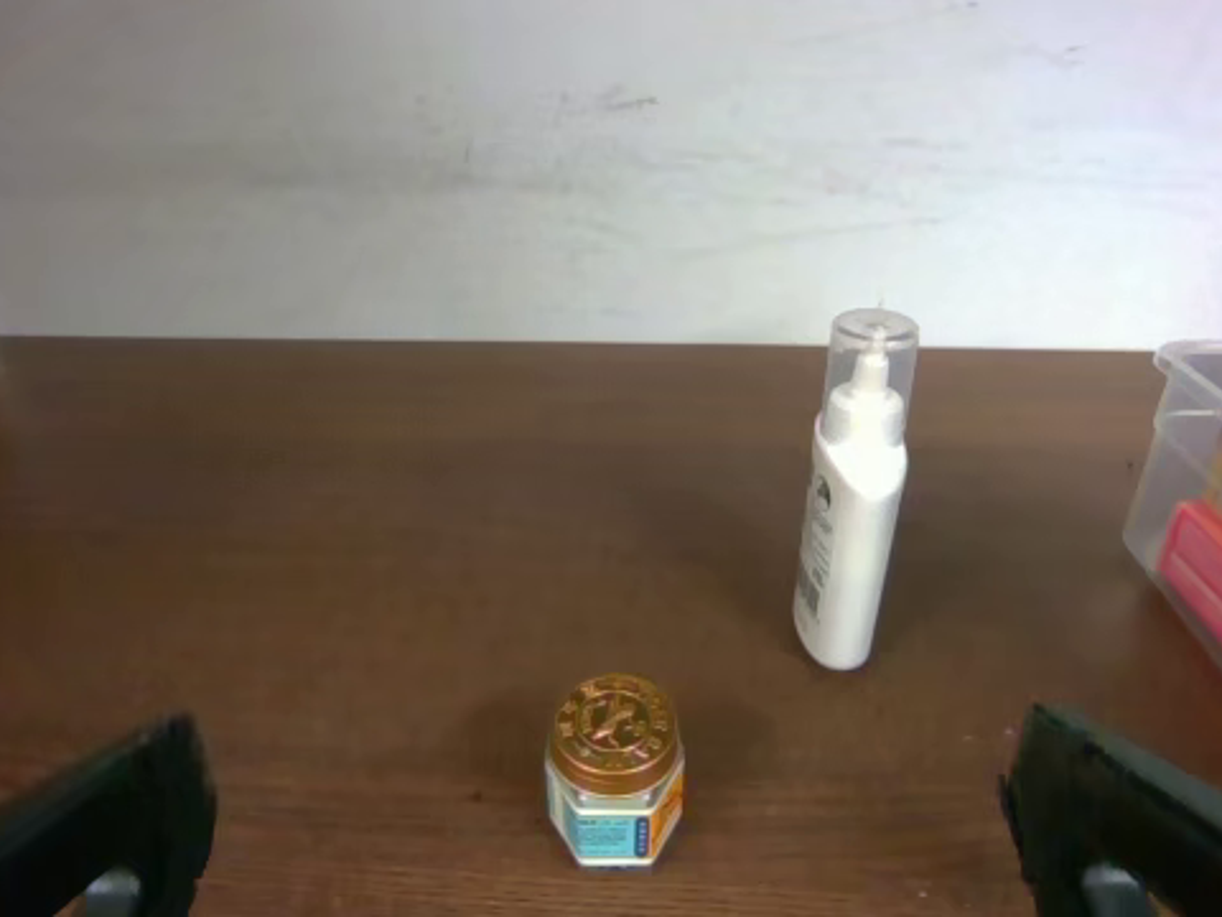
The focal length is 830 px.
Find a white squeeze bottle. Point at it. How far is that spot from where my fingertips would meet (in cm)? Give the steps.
Where the fingertips would meet: at (615, 753), depth ≈ 9.5 cm
White squeeze bottle: at (856, 485), depth ≈ 29.5 cm
Forward = object depth − fingertip depth = 29.5 − 9.5 = 20.0 cm
Right of the fingertips ≈ 8.4 cm
Down from the fingertips ≈ -2.5 cm
Distance = √(forward² + right² + down²) = √(20.0² + 8.4² + (-2.5)²) = 21.8 cm
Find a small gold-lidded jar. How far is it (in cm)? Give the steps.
Location: (612, 765)
Opposite edges: (614, 676), (614, 864)
Size in pixels = 864 − 676 = 188 px
True size ≈ 5.9 cm
Depth = focal length × true size / size in pixels = 830 × 5.9 / 188 = 26.0 cm
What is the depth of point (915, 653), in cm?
35.0
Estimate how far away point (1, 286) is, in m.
0.654
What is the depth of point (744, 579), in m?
0.392
